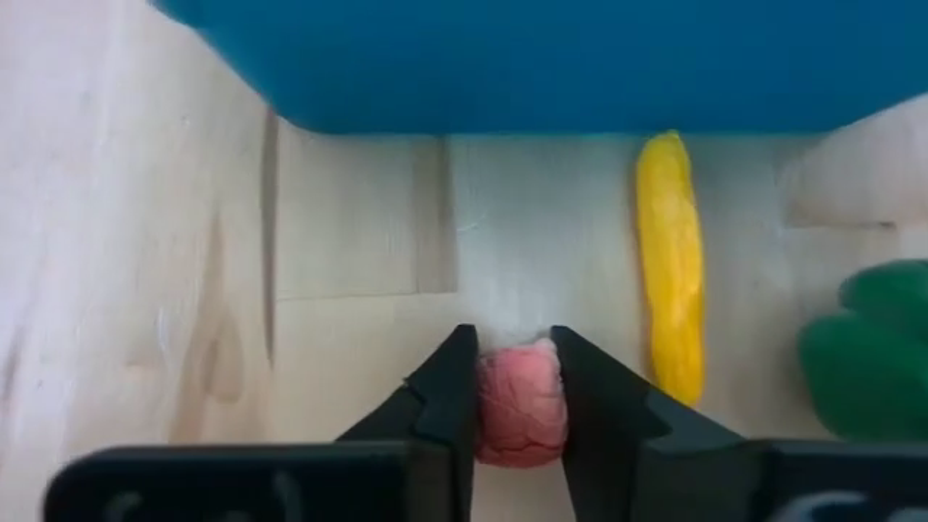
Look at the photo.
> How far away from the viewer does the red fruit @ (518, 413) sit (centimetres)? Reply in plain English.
The red fruit @ (518, 413) sits 8.6 cm from the camera.
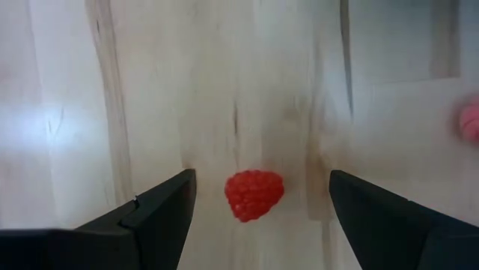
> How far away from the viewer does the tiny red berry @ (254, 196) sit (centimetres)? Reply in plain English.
The tiny red berry @ (254, 196) sits 12.2 cm from the camera.
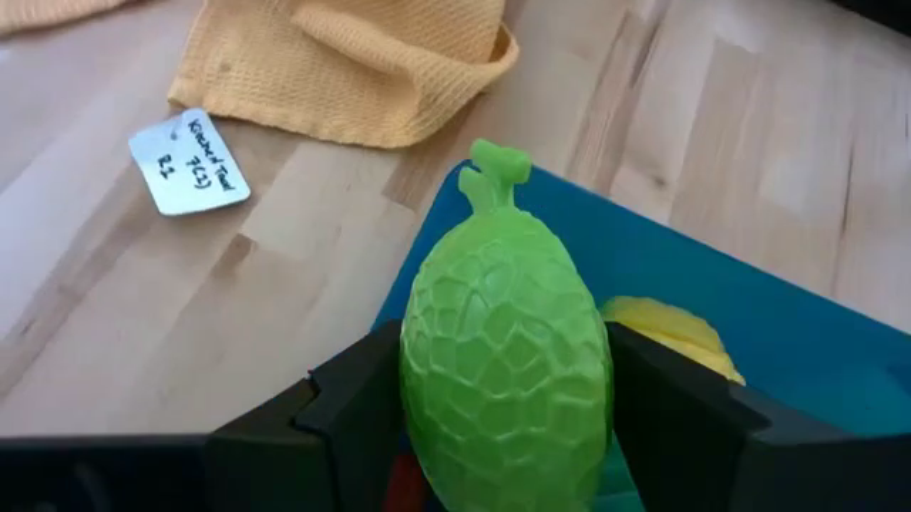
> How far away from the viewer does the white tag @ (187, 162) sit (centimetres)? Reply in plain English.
The white tag @ (187, 162) sits 20.5 cm from the camera.
